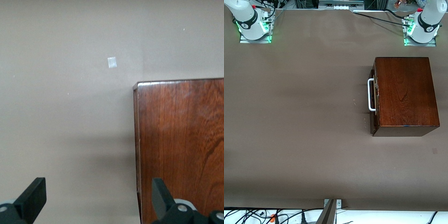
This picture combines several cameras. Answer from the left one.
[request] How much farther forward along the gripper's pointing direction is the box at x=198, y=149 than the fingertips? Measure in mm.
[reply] 185 mm
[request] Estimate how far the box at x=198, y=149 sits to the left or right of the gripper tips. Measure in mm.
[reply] 180 mm to the right
